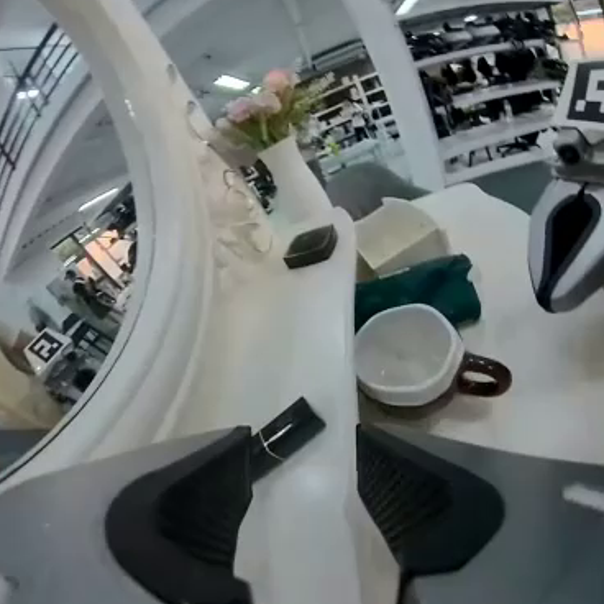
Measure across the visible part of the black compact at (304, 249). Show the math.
Real size ≈ 7.4 cm
Edges: (284, 256), (337, 239)
Apparent size = √((337 − 284)² + (256 − 239)²) = 56 px
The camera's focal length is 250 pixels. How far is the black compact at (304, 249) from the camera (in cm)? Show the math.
Depth = focal length × real size / apparent size = 250 × 7.4 / 56 = 33.0 cm
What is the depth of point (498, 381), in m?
0.16
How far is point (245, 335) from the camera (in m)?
0.26
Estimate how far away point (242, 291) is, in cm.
28.7
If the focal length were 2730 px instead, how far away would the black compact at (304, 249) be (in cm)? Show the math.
Depth = focal length × real size / apparent size = 2730 × 7.4 / 56 = 360.8 cm
